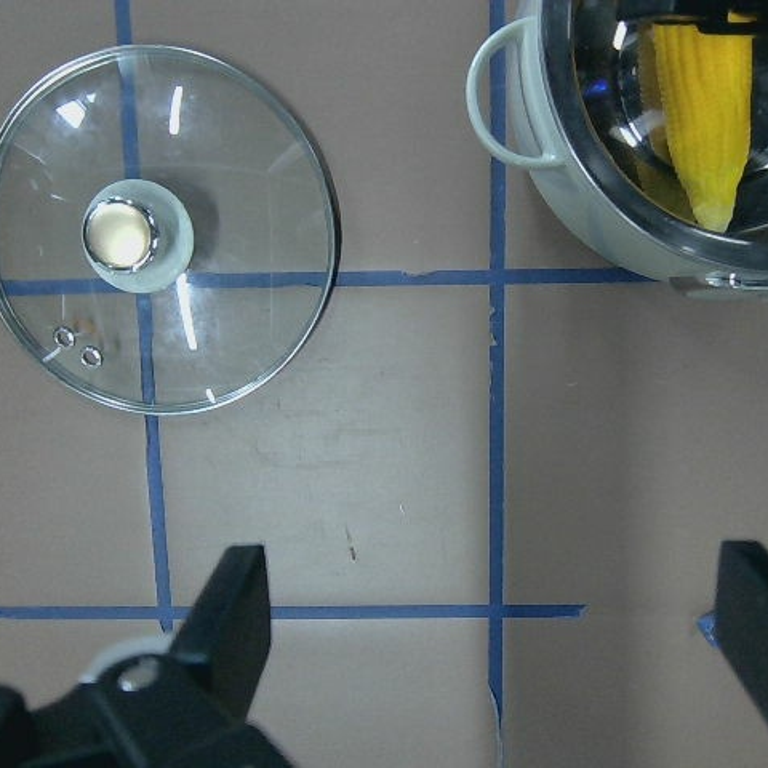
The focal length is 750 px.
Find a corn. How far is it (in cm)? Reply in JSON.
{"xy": [703, 71], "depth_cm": 39.1}
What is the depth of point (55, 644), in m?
0.549
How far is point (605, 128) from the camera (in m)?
0.431
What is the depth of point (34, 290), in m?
0.507
